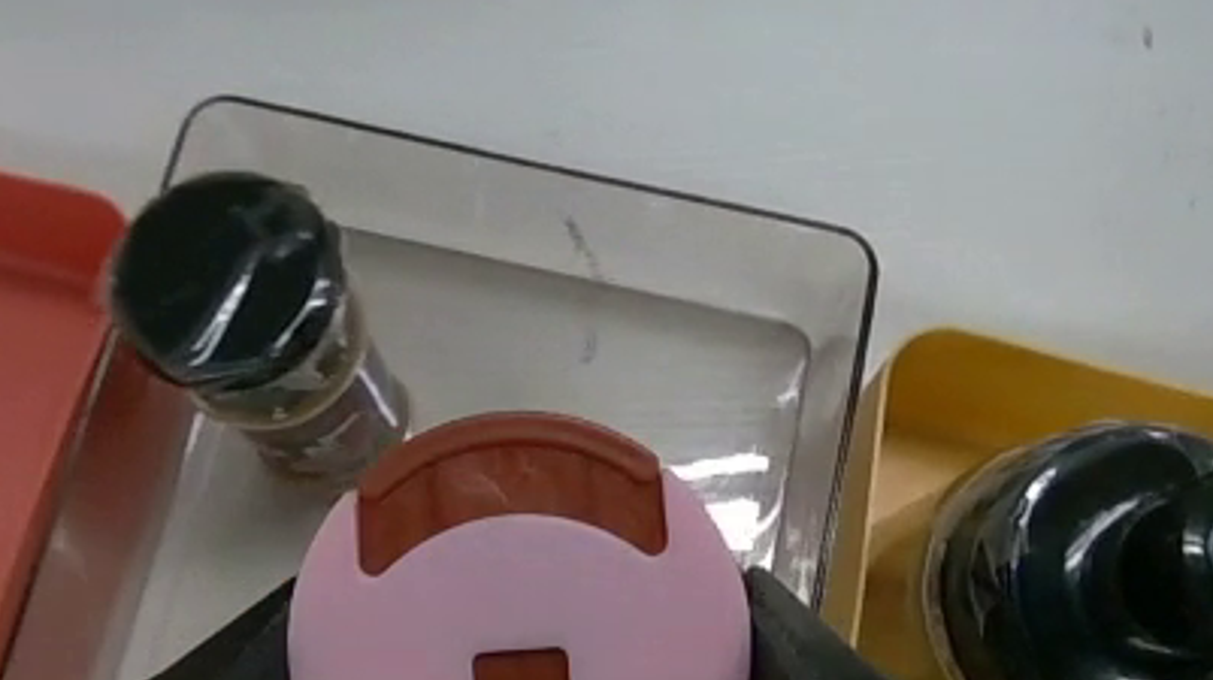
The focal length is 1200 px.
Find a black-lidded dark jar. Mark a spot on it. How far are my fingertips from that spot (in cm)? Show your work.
Where the fingertips would meet: pixel (535, 595), depth ≈ 14.9 cm
Black-lidded dark jar: pixel (231, 297), depth ≈ 20.4 cm
Ahead = object depth - fingertip depth = 20.4 - 14.9 = 5.5 cm
Right of the fingertips ≈ -5.4 cm
Down from the fingertips ≈ -4.4 cm
Total distance = sqrt(ahead^2 + right^2 + down^2) = sqrt(5.5^2 + (-5.4)^2 + (-4.4)^2) = 8.9 cm
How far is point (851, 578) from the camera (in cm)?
24.4
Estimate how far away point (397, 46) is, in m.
0.34
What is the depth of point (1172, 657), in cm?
18.3
